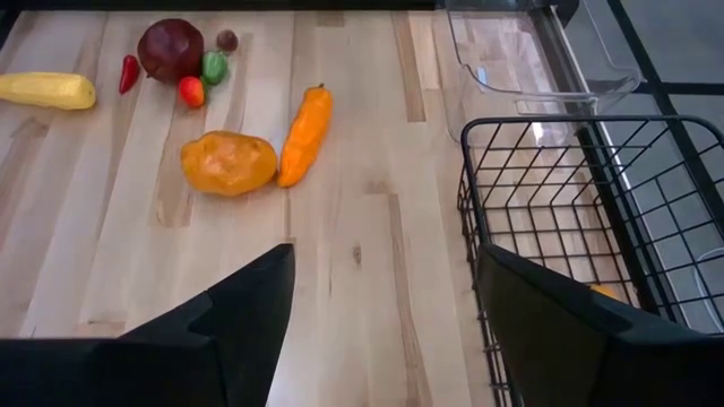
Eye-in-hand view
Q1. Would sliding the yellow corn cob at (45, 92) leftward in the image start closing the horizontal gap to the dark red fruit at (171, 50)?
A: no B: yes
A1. A

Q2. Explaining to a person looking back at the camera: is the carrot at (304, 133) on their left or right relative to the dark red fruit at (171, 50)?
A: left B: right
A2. A

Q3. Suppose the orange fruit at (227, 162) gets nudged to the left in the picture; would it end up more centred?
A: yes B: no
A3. B

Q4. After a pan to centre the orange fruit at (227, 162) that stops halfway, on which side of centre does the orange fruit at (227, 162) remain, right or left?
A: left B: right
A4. A

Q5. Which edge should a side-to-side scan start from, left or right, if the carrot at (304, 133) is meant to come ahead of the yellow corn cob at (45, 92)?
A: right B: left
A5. A

